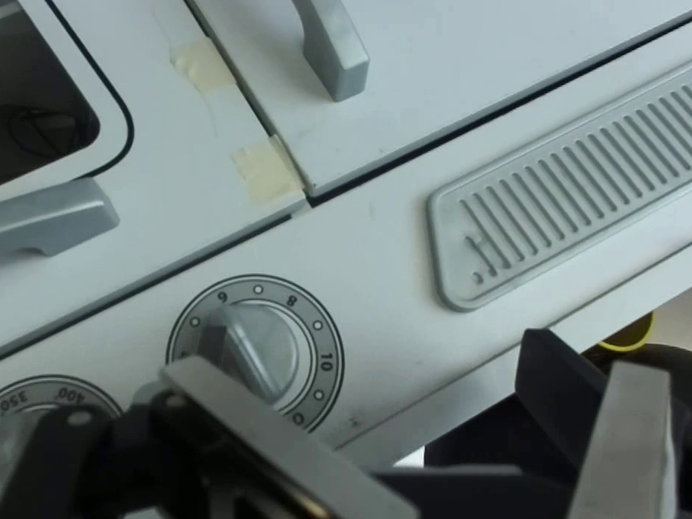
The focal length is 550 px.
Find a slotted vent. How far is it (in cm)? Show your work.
Position in the image: (589, 178)
Edge pixels: (572, 126), (621, 221)
Apparent span = sqrt((621 - 572)^2 + (221 - 126)^2) = 107 px
True span ≈ 4.0 cm
Distance from the camera = focal length * true span / apparent span = 550 * 4.0 / 107 = 20.6 cm
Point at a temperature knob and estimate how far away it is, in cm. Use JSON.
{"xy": [4, 448], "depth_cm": 16.6}
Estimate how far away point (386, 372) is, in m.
0.18
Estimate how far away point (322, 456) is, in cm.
8.7
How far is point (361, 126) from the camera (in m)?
0.20
